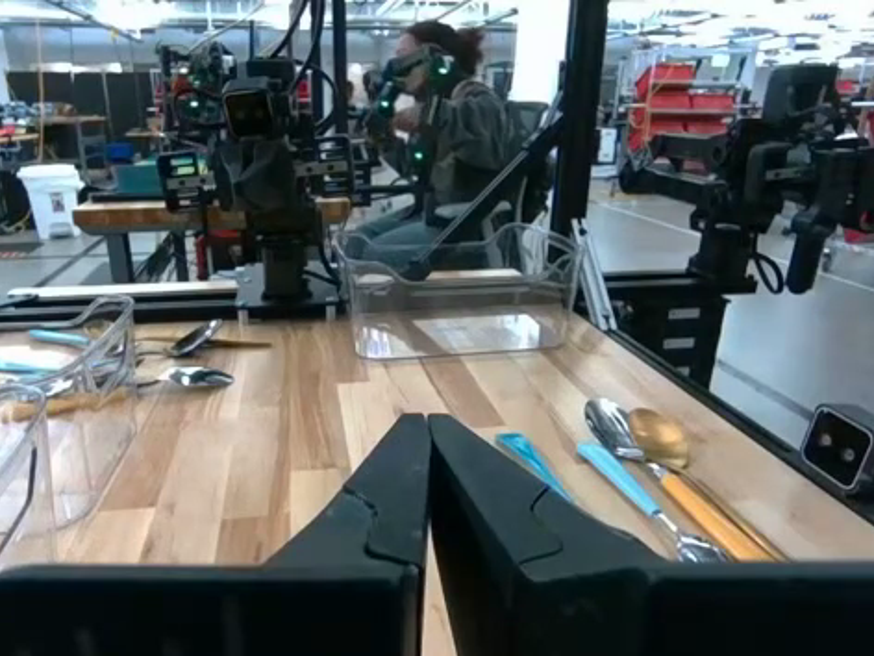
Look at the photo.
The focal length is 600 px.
In a top-bottom mirrored copy of this photo, which side shows the light-blue handle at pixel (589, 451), left or right? Right.
Where would you grab the light-blue handle, its left or right side, to pull it in toward the middle of the image? Left.
